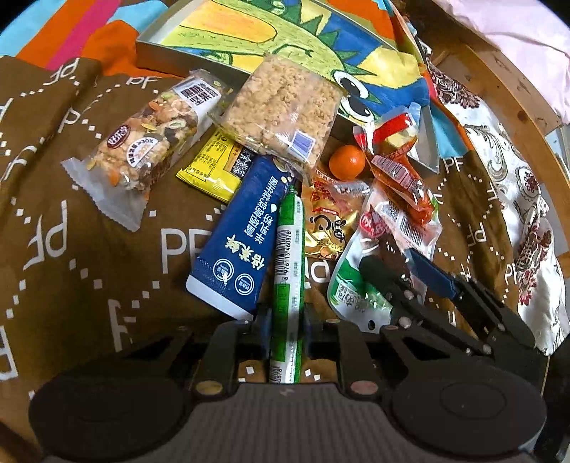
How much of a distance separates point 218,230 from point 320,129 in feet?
0.356

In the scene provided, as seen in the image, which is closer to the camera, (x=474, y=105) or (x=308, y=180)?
(x=308, y=180)

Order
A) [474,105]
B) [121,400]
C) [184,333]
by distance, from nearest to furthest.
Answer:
1. [121,400]
2. [184,333]
3. [474,105]

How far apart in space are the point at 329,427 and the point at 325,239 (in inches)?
5.68

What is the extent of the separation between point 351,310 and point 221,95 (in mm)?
181

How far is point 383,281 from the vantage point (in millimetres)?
159

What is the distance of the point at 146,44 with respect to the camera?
15.7cm

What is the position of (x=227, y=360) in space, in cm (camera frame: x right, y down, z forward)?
(-1.8, 3.4, 7.3)

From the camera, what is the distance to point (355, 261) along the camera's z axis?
0.184m

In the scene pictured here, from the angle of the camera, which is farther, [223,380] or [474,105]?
[474,105]

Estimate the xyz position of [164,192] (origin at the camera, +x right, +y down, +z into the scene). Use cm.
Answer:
(-7.5, -3.3, 14.7)

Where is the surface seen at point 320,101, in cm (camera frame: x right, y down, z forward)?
(2.7, -11.6, 18.7)

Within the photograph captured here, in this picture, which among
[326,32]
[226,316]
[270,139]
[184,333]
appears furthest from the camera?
[326,32]

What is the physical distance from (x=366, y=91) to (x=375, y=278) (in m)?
0.270

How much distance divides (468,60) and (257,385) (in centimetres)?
78.5

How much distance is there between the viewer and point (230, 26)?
233mm

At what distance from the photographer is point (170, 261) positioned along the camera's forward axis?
5.31 inches

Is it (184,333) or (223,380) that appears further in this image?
(184,333)

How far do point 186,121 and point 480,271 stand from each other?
0.326m

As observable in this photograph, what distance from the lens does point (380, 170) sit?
0.221m

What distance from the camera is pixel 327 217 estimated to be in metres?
0.191

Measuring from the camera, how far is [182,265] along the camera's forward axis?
137mm

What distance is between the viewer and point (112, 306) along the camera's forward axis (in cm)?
9.3
